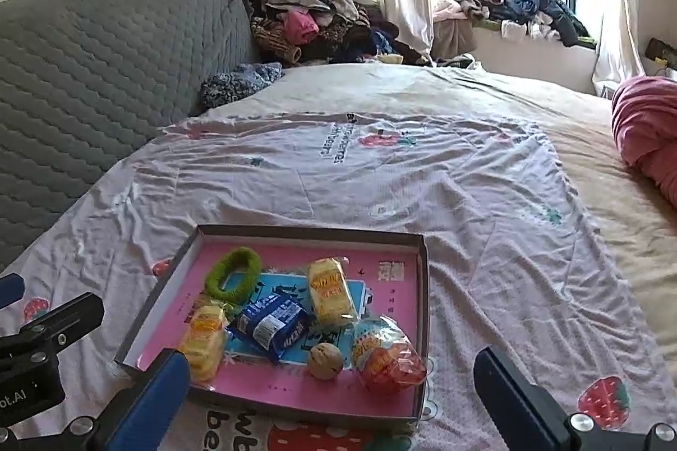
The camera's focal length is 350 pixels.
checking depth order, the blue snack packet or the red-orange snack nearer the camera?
The red-orange snack.

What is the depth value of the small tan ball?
29.0 centimetres.

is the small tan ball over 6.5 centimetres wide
No.

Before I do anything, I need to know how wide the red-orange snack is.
5.0 centimetres.

